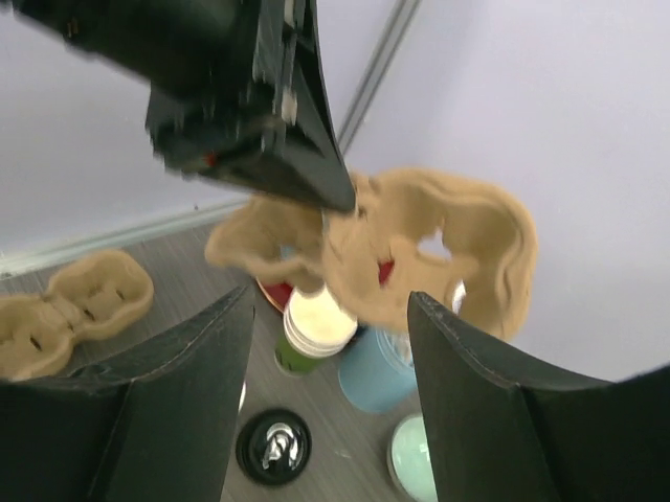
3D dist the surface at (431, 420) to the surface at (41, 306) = 20 inches
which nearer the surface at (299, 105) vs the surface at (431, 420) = The surface at (431, 420)
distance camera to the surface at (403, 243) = 10 inches
